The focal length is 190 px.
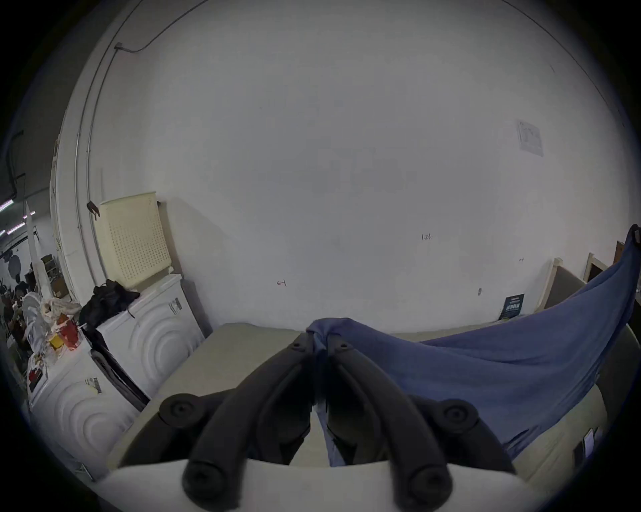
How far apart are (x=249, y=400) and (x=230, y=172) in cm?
89.4

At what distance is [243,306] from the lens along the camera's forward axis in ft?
3.224

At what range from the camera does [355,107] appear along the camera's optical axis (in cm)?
56.1

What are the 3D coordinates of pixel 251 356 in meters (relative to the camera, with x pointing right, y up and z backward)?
(-0.319, -0.462, -0.757)

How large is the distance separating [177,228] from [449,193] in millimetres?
1385

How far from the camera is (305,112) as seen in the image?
598 millimetres

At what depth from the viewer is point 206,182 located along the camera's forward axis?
2.533ft

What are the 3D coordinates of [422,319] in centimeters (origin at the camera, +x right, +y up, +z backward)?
(49.5, -30.5, -80.9)

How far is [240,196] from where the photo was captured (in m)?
0.767

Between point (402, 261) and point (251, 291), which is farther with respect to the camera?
point (251, 291)

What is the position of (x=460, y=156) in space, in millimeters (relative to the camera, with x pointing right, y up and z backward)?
(554, 399, -543)

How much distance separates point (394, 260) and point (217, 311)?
1.060 metres

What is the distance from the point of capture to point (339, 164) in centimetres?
65.4

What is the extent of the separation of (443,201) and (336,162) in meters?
0.447

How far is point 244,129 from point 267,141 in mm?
143

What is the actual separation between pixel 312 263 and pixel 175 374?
86.0 cm

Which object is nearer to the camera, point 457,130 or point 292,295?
point 457,130

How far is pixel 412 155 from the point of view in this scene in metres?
0.589

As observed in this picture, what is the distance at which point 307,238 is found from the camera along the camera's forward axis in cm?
77.9

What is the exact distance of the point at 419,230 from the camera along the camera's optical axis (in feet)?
2.237
